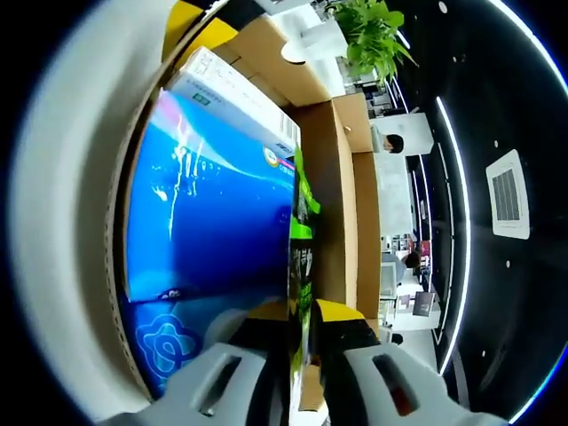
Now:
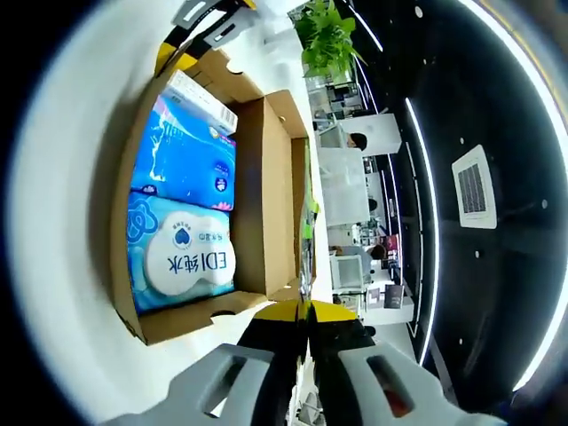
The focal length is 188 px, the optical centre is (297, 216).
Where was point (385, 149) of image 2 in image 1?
[417, 150]
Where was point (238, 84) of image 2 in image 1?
[297, 80]
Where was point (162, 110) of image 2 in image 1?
[175, 122]
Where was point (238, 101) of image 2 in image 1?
[294, 105]
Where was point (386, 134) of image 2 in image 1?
[418, 134]
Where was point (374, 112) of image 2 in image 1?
[405, 111]
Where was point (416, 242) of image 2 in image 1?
[447, 248]
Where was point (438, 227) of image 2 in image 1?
[470, 233]
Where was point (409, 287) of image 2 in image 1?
[437, 294]
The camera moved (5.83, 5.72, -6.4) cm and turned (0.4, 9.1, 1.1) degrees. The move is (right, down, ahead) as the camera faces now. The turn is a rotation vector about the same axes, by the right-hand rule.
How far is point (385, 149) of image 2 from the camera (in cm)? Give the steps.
In image 1: (417, 150)
Lens distortion: too large to triangulate
Depth by eye ≈ 454.9 cm
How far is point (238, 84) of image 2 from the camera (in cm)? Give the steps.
In image 1: (297, 80)
Lens distortion: too large to triangulate
Depth by eye ≈ 20.9 cm
